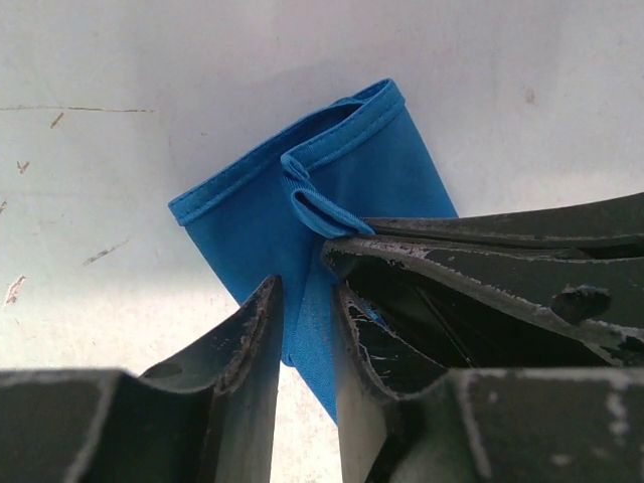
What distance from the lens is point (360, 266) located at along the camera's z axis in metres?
0.126

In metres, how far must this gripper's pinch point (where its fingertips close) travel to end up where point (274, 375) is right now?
0.040

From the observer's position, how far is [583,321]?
0.071 metres

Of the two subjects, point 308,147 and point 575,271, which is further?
point 308,147

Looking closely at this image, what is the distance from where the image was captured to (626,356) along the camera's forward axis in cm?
6.7

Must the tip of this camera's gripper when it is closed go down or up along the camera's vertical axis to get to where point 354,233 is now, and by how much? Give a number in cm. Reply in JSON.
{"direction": "up", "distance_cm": 2.1}

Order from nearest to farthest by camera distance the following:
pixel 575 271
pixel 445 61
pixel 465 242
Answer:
pixel 575 271 < pixel 465 242 < pixel 445 61

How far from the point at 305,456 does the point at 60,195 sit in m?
0.147

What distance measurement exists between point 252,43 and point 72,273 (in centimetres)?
10.3

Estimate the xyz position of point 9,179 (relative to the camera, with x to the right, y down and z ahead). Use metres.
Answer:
(-0.104, -0.021, 0.140)

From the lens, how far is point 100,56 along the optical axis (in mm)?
139

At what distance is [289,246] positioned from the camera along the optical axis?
0.495 feet

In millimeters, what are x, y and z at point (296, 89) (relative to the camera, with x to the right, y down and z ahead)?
(-9, -55, 157)

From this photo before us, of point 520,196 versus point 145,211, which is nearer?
point 145,211

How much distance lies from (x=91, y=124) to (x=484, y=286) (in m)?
0.132

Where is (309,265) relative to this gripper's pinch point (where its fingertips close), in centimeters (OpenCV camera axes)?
(0.2, -1.0, 0.6)

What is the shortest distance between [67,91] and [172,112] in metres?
0.033

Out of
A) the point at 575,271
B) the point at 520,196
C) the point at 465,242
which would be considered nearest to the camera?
the point at 575,271

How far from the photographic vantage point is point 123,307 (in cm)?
15.8

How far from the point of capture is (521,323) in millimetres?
83

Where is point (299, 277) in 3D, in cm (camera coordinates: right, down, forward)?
(-0.8, 1.3, 15.6)

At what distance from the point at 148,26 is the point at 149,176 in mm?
49

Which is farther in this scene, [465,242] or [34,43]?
[34,43]

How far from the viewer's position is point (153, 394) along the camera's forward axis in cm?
3.8

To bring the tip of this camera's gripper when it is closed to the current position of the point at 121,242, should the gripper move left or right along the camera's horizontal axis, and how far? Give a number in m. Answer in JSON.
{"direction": "left", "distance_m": 0.066}

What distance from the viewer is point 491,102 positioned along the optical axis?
0.581 ft

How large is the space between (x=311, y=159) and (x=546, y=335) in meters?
0.084
